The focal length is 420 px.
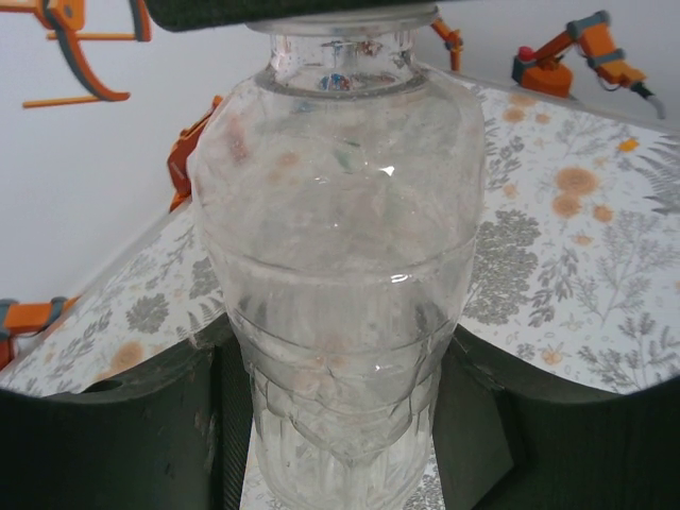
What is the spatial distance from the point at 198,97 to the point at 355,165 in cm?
62.5

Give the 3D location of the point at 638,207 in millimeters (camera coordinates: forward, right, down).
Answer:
(468, 343, -55)

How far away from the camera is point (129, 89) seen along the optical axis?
538mm

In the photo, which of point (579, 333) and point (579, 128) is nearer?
point (579, 333)

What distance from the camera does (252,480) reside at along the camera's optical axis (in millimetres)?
399

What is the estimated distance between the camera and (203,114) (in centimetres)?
63.6

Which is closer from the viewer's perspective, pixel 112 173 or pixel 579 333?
pixel 579 333

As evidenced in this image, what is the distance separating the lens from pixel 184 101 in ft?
1.981

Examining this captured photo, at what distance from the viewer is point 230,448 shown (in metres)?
0.107

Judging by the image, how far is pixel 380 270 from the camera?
7.3 centimetres

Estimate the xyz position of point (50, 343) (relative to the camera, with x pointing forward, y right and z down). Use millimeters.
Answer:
(547, -379, 117)

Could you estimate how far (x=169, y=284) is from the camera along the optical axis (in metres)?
0.558

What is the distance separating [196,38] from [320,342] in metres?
0.623

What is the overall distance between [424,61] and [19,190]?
2.194 feet

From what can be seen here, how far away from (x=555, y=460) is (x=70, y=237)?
644mm

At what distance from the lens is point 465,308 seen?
448 millimetres

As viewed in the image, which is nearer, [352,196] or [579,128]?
[352,196]
